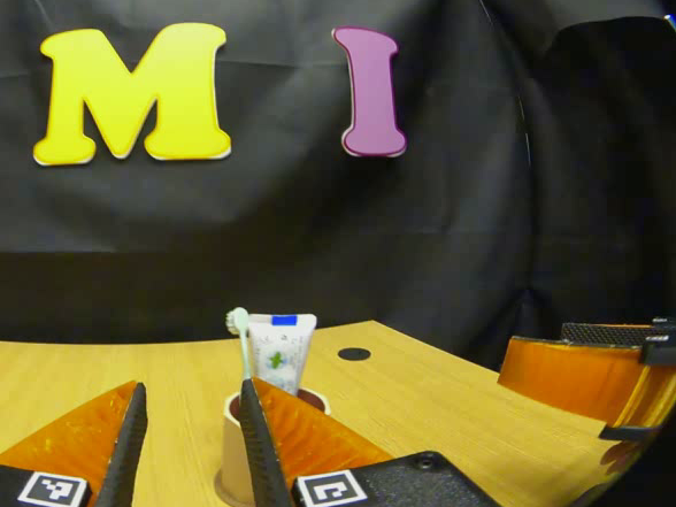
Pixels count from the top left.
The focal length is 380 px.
At what distance from the camera does the spot at (x=346, y=363) appear in cm? Answer in JSON.
Answer:
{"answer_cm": 48.1}
From where the camera sits, does the spot at (x=379, y=93) lie nearer than the spot at (x=220, y=289)? Answer in JSON.
Answer:
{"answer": false}
What's the camera depth reading for the spot at (x=152, y=15) in cm? Answer in JSON.
Answer:
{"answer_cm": 46.9}
Find the depth of the spot at (x=235, y=56). Give it in cm. Answer in JSON.
Answer:
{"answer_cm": 54.7}
Measure the spot at (x=379, y=93) to the spot at (x=378, y=67), straight line. Give it in cm. Answer in JSON.
Answer:
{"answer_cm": 7.1}
Which is the far one, the spot at (x=148, y=62) or the spot at (x=378, y=67)? Answer in JSON.
Answer:
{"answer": "spot at (x=378, y=67)"}
